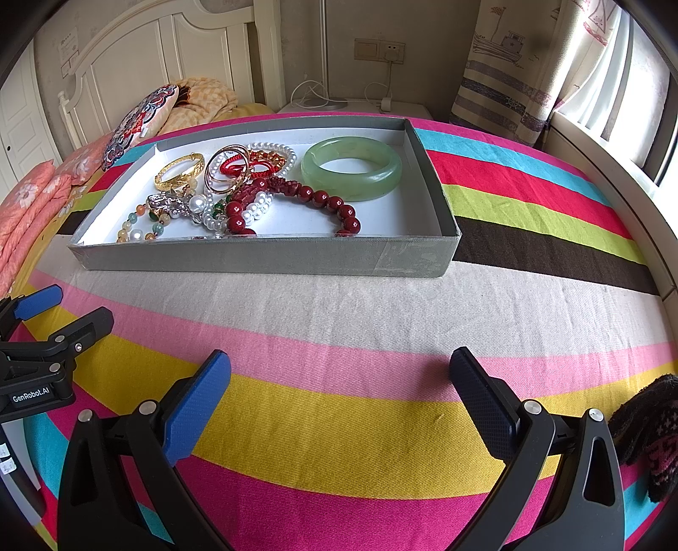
camera-to-surface at (323, 352) distance: 116 mm
real distance the surface at (351, 337) to the surface at (524, 385): 92 mm
sensor-to-surface at (365, 475) distance: 86 mm
the surface at (249, 471) depth estimate: 85 mm
camera-to-surface at (524, 385) distance: 99 mm
